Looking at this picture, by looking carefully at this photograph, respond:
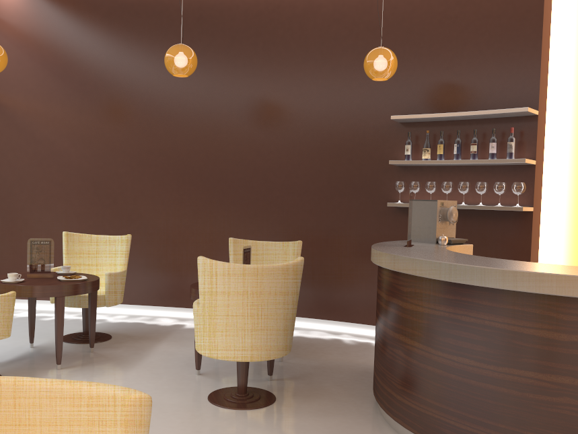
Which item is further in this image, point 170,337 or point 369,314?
point 369,314

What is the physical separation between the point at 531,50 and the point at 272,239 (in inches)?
127

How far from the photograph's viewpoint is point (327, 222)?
6.54 meters

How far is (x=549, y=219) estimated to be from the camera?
20.2 feet

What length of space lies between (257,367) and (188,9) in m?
4.22

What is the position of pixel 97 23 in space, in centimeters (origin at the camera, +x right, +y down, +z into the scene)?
(-225, -226, 701)

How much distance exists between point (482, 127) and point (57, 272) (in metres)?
4.16

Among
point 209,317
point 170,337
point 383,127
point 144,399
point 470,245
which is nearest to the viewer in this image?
point 144,399

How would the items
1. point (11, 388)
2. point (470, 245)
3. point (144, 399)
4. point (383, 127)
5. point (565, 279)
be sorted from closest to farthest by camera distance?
point (144, 399) < point (11, 388) < point (565, 279) < point (470, 245) < point (383, 127)

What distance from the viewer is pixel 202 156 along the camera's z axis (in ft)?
22.6

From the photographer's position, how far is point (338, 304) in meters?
6.51

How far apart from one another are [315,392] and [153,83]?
14.0 feet

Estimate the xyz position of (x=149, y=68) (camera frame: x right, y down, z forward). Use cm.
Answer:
(-163, -172, 697)

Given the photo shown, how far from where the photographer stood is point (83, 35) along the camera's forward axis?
7.03 meters

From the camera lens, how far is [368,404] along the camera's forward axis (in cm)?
413

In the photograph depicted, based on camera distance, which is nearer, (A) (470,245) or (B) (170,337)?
(A) (470,245)

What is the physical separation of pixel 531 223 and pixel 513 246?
0.27m

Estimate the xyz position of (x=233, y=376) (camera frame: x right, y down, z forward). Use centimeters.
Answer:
(-44, 126, 467)

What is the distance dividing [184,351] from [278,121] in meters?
2.77

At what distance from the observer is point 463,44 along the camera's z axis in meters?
5.86

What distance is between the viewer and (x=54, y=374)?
179 inches

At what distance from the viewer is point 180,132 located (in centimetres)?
693

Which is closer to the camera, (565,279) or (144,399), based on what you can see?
(144,399)
